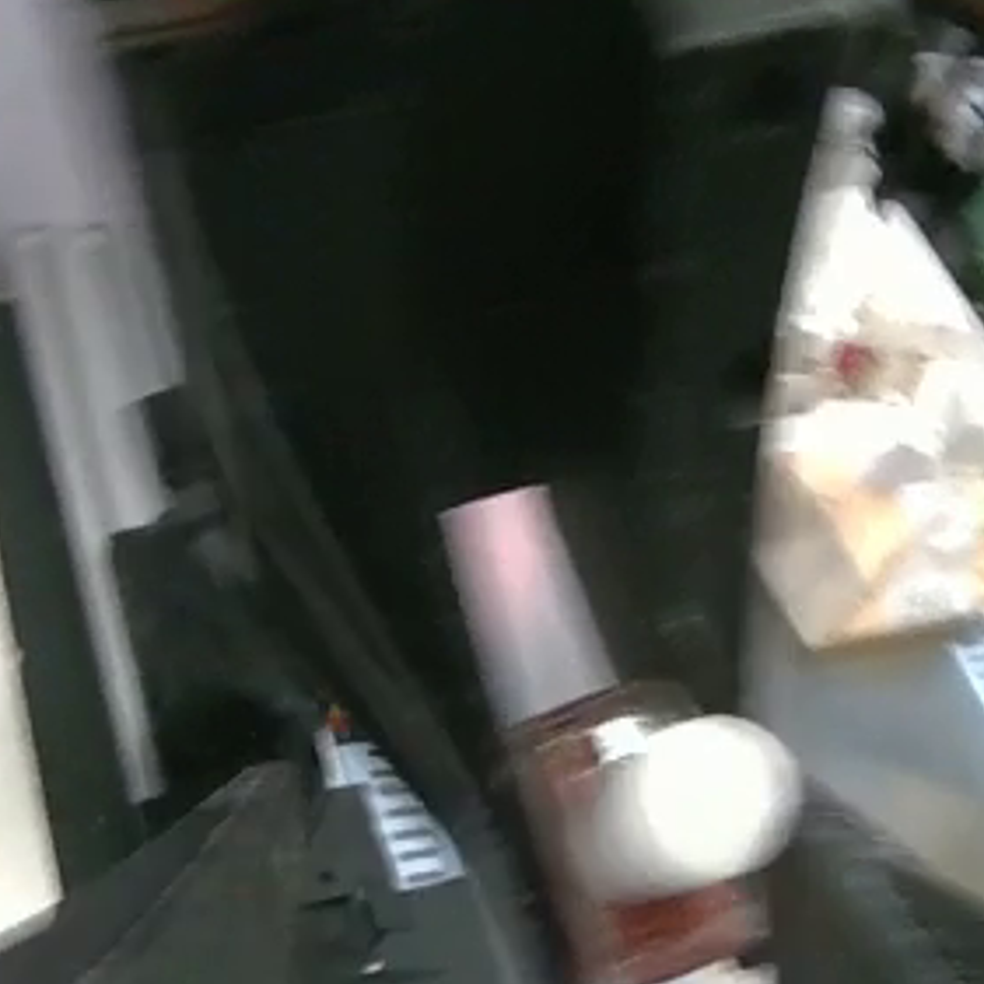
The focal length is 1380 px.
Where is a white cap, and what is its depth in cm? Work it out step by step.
Location: (695, 810)
Edges: (662, 731), (703, 883)
Span in pixels = √((703 − 662)² + (883 − 731)²) = 157 px
Actual span ≈ 1.6 cm
Depth = focal length × actual span / span in pixels = 1380 × 1.6 / 157 = 14.1 cm
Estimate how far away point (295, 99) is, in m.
0.124
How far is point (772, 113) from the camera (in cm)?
13.6
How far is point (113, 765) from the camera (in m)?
0.589
